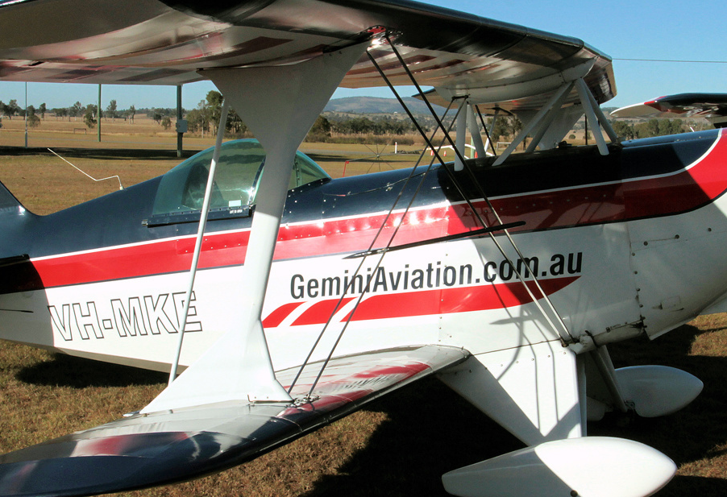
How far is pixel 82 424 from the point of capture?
5.09 metres

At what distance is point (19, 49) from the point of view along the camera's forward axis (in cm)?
277

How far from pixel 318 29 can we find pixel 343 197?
1.76 meters

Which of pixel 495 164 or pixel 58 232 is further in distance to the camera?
pixel 58 232

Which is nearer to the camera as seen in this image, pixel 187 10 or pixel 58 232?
pixel 187 10

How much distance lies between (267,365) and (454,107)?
2721mm

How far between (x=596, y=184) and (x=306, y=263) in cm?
180

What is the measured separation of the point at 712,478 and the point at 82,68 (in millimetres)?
4238

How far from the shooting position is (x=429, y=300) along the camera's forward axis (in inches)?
171

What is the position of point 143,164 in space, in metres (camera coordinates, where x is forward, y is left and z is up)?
(30.90, 9.35, 3.53)

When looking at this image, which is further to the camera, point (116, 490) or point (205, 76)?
point (205, 76)

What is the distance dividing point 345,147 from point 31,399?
41.4m

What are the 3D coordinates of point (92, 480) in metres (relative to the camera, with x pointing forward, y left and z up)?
(2.20, 0.86, -0.73)

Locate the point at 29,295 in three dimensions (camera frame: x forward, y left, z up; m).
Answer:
(5.43, 2.54, -0.36)

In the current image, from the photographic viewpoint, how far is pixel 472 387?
167 inches

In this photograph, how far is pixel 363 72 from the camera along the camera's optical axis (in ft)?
15.4

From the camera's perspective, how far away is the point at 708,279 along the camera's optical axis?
413 centimetres

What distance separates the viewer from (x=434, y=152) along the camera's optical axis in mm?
4122

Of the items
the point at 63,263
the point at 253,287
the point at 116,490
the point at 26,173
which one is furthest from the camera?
the point at 26,173

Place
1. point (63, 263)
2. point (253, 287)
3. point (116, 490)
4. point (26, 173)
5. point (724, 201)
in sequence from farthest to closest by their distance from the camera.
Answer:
point (26, 173)
point (63, 263)
point (724, 201)
point (253, 287)
point (116, 490)

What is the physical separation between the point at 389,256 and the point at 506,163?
2.93 feet

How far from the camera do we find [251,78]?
331 cm

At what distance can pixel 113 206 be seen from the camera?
5192 mm
